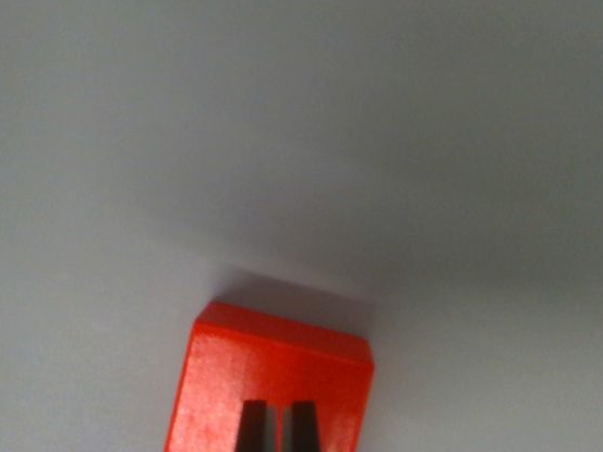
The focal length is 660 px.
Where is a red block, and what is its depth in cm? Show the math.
Position in the image: (246, 354)
Opposite edges: (182, 374), (362, 415)
Size in pixels = √((362 − 182)² + (415 − 374)²) = 185 px
True size ≈ 4.4 cm
Distance = focal length × true size / size in pixels = 660 × 4.4 / 185 = 15.7 cm
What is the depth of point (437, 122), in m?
0.172
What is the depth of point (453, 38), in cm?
17.0
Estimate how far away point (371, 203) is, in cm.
17.5
